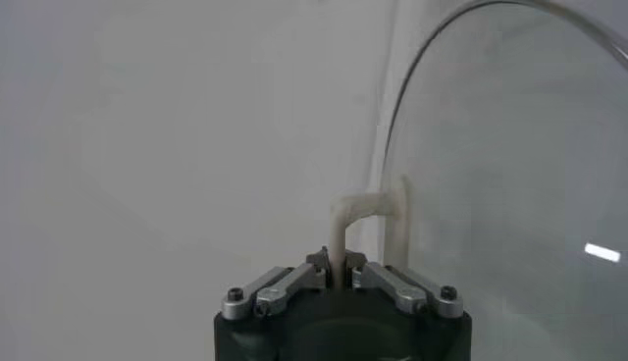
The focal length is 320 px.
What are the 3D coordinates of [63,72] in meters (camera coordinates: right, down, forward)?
(-0.318, -0.144, 0.406)

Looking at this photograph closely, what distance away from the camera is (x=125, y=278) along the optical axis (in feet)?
1.499

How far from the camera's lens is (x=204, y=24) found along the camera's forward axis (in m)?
0.432

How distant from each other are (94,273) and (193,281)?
13.3 centimetres

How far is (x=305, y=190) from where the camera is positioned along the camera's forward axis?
488 millimetres

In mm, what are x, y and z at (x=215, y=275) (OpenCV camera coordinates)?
(-147, 133, 481)

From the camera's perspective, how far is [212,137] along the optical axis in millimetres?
452

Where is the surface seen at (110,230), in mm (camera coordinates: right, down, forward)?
(-281, 61, 443)

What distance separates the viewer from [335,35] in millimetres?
465

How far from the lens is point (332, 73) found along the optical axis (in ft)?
1.552

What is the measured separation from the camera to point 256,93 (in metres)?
0.457

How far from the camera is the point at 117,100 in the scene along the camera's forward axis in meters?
0.423

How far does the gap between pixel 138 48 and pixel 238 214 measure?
0.843 feet

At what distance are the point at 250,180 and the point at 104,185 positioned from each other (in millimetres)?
195

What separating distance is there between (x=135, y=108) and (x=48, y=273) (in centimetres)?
25.4

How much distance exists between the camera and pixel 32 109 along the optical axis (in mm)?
405

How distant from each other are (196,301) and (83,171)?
0.784ft

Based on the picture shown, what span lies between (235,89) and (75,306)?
37.7 cm
